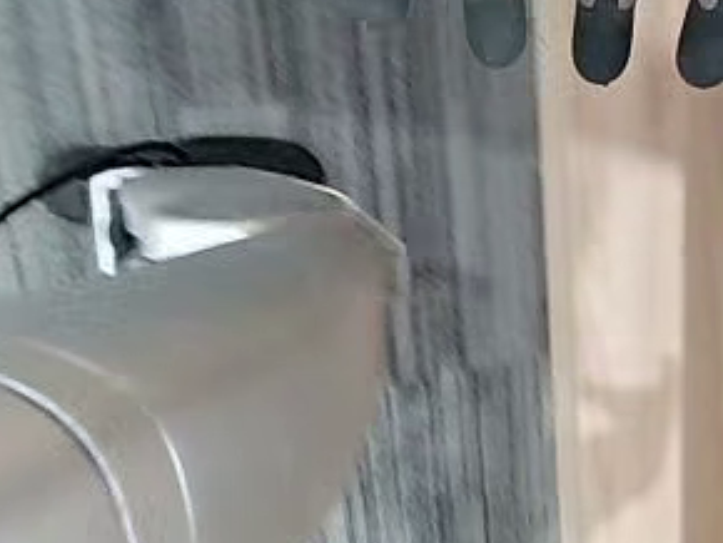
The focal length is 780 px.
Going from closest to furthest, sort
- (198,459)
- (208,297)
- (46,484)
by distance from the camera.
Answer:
(46,484) < (198,459) < (208,297)

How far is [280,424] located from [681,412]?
0.569 meters

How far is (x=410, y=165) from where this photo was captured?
2.140 ft

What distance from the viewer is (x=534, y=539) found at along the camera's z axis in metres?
0.781

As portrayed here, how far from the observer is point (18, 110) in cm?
60.3

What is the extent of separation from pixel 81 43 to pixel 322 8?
0.540ft

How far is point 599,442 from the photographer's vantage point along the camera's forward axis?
682mm

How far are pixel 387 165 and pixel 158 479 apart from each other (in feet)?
1.622

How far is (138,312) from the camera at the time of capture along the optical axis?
0.214m

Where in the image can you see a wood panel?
(689, 439)

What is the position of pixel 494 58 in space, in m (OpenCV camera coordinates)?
(0.030, -0.049, 0.176)

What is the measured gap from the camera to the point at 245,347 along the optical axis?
0.224m

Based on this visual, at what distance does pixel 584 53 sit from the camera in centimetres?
17.0

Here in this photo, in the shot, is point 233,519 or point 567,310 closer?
point 233,519

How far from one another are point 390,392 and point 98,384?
0.541m

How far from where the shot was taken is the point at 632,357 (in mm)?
662

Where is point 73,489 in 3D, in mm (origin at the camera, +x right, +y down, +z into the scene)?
(-51, 40, 162)

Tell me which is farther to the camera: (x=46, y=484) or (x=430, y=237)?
(x=430, y=237)
